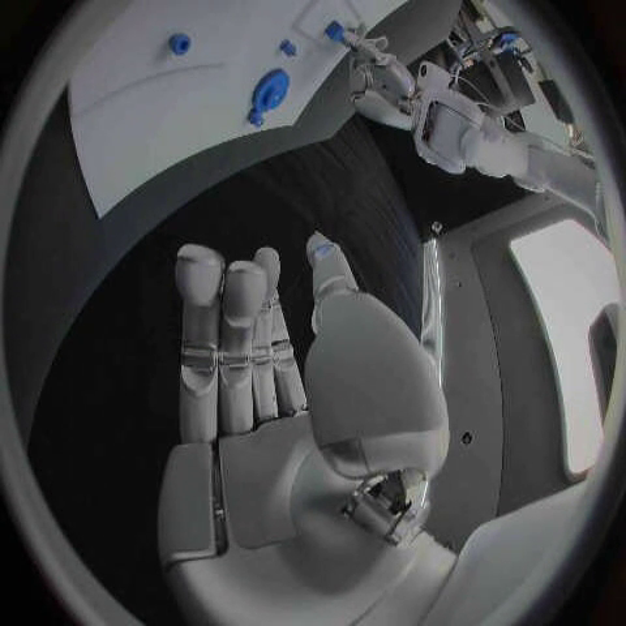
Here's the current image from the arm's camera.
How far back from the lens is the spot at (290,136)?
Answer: 0.37 m
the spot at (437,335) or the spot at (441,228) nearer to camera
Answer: the spot at (437,335)
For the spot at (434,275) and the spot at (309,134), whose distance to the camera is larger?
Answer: the spot at (434,275)
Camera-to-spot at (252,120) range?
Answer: 0.20 m
